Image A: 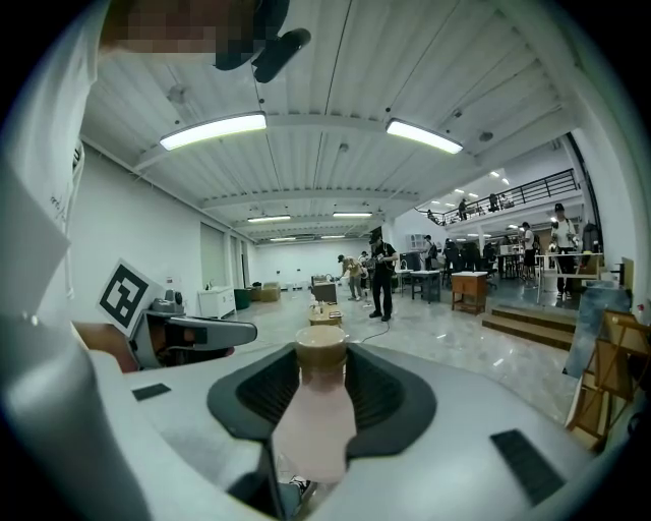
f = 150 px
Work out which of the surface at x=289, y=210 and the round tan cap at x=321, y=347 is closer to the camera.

I'd say the round tan cap at x=321, y=347.

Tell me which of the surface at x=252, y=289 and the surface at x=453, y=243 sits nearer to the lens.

The surface at x=453, y=243 is closest.

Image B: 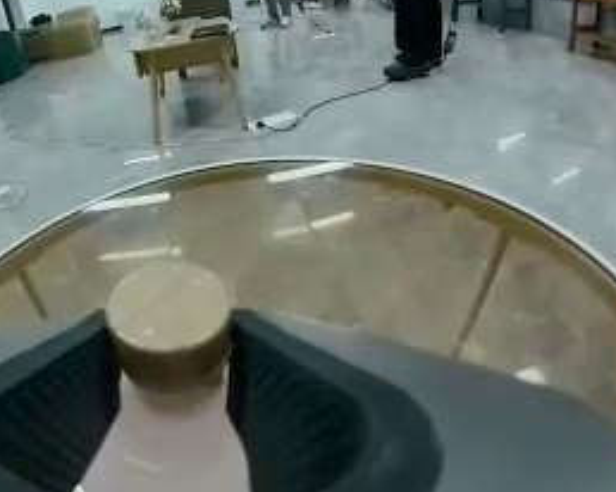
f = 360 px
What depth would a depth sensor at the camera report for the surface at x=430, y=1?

The surface at x=430, y=1 sits about 1.77 meters away.

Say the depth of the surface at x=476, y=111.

About 1.56 meters from the camera.

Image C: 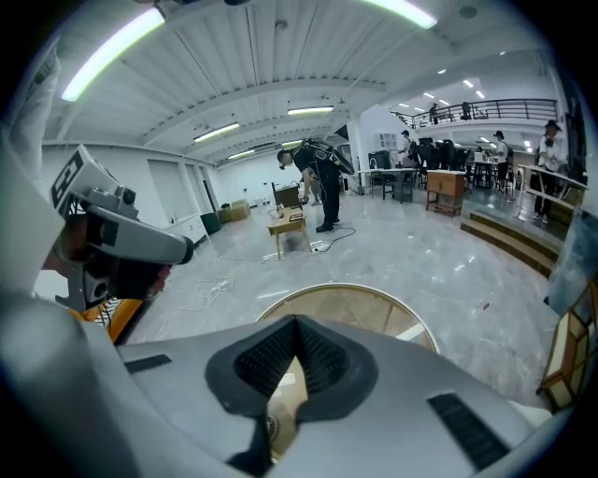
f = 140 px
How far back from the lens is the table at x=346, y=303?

Approximately 0.52 meters.

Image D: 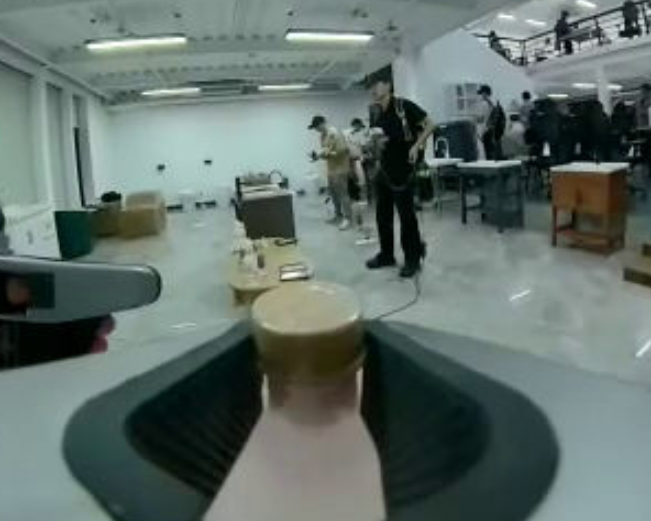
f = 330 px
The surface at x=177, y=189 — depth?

Its depth is about 4.85 meters.

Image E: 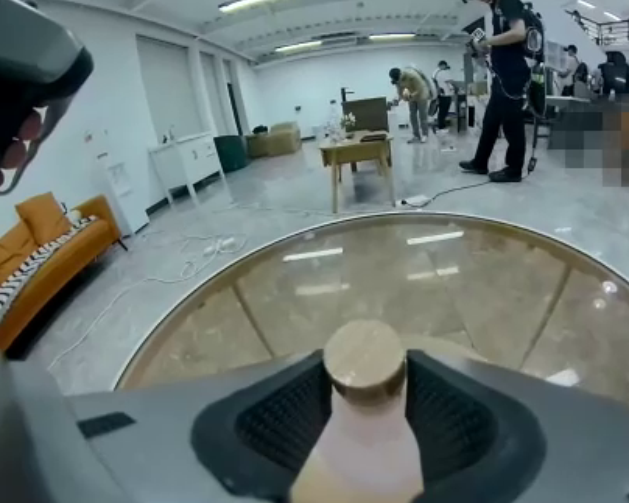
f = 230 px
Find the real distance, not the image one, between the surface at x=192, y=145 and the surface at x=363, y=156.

Roughly 2.79 meters in a straight line.

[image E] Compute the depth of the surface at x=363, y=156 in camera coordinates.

About 1.31 meters from the camera.

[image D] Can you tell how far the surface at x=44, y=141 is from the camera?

That's 3.52 meters.

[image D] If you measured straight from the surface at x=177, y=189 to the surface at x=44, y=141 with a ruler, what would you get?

It's about 2.06 meters.

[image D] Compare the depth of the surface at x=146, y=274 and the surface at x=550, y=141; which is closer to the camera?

The surface at x=146, y=274 is closer to the camera.

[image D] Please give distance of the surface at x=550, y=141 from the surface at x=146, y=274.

I'd say 4.23 meters.

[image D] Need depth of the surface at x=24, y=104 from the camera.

Close to 3.12 meters.

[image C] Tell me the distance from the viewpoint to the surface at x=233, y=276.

About 1.59 meters.

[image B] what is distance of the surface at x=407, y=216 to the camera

Somewhere near 0.40 meters.

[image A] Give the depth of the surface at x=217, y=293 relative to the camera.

That's 2.94 meters.

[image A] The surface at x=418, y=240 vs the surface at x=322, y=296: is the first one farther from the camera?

Yes.

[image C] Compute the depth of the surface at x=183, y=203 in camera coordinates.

Depth: 3.45 meters.

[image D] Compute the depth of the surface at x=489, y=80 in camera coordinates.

About 4.34 meters.

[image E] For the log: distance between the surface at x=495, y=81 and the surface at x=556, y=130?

About 2.09 meters.

